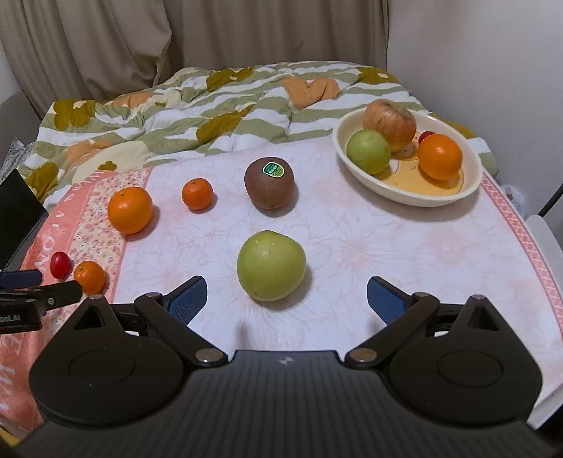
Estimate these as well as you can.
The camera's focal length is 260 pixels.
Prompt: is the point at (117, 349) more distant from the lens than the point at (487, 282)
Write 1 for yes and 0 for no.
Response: 0

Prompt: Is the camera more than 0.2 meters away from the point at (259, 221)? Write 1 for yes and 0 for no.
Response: 1

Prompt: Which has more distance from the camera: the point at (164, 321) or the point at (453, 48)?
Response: The point at (453, 48), by depth.

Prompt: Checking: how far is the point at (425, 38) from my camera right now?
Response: Depth: 0.785 meters.

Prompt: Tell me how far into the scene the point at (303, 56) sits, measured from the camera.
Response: 1.257 meters from the camera.

